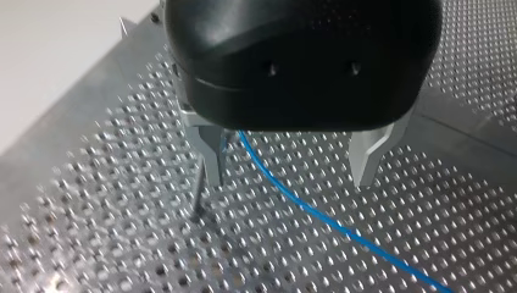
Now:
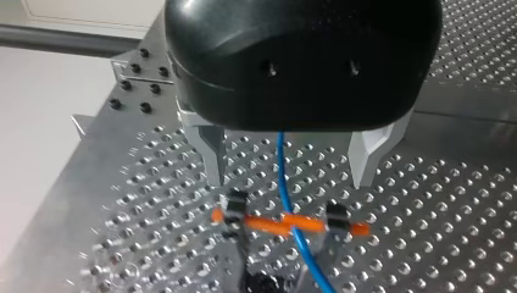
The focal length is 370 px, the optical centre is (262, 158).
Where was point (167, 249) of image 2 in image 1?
[164, 125]
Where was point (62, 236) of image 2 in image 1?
[98, 95]
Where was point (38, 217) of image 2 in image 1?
[85, 79]
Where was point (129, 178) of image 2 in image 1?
[152, 75]
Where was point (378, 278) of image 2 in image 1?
[296, 186]
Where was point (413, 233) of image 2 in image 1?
[333, 170]
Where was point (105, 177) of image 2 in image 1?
[135, 69]
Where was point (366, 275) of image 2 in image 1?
[289, 182]
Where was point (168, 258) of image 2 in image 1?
[164, 130]
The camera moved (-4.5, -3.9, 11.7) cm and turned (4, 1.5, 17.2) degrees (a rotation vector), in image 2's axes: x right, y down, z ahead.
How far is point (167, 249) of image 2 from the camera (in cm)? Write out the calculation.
Match in image 1: (164, 125)
Lens distortion: small
Without the rotation = (164, 125) rotated by (-4, -1.5, -17.2) degrees = (152, 182)
Shift in y = 182 - 249 = -67 px
Pixels from centre = 182 - 158 = 24 px
Depth = (focal length * move down - pixels from centre * move ahead) / shift = (370 * (-3.9) - 24 * 11.7) / (-67) = (-1443 - 280.8) / (-67) = -1723.8 / (-67) = 25.7 cm
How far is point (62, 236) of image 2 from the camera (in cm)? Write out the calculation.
Match in image 1: (98, 95)
Lens distortion: small
Without the rotation = (98, 95) rotated by (-4, -1.5, -17.2) degrees = (80, 173)
Shift in y = 173 - 236 = -63 px
Pixels from centre = 173 - 158 = 15 px
Depth = (focal length * move down - pixels from centre * move ahead) / shift = (370 * (-3.9) - 15 * 11.7) / (-63) = (-1443 - 175.5) / (-63) = -1618.5 / (-63) = 25.7 cm
